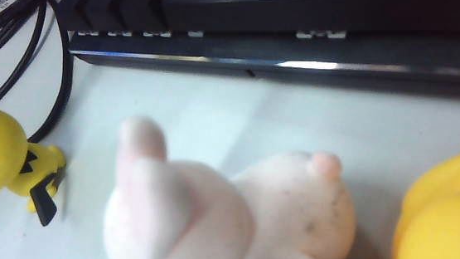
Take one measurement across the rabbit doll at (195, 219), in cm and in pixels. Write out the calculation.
Real size ~ 5.8 cm
Edge pixels: (109, 202), (349, 250)
Size in the image = sqrt((349 - 109)**2 + (250 - 202)**2) = 245 px
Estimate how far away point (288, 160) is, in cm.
9.7
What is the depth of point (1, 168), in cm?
14.1
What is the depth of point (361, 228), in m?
0.108
